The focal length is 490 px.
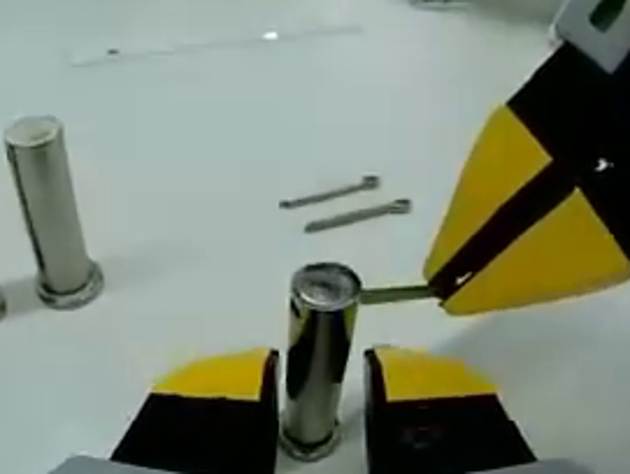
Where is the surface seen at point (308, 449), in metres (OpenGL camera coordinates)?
(-0.002, -0.059, -0.128)

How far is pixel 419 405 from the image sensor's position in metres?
0.09

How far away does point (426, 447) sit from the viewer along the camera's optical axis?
0.243 feet

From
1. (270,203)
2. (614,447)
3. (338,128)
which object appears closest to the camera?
(614,447)

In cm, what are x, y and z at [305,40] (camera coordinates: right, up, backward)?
(-0.8, 17.6, -42.1)

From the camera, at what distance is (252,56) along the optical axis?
377 mm

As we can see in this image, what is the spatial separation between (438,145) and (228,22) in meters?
0.29

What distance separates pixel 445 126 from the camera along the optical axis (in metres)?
0.30

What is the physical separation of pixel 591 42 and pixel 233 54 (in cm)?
32.9

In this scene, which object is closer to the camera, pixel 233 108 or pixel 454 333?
pixel 454 333

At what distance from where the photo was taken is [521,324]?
6.78 inches

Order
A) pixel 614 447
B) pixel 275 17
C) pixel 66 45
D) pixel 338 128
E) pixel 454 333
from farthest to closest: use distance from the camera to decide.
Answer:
pixel 275 17, pixel 66 45, pixel 338 128, pixel 454 333, pixel 614 447

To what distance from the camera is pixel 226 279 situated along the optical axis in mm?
181

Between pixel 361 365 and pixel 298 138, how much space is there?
153 mm

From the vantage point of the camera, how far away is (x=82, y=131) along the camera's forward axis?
0.26m

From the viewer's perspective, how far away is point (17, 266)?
0.17 metres

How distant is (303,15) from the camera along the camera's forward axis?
499 mm

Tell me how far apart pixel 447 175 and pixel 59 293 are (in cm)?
19.3

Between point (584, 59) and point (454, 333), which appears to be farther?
point (454, 333)

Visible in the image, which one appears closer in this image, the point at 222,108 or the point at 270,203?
the point at 270,203

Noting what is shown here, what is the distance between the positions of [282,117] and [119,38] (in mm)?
215

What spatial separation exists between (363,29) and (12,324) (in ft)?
1.43

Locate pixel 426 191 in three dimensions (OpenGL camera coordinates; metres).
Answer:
(0.055, 0.021, -0.239)
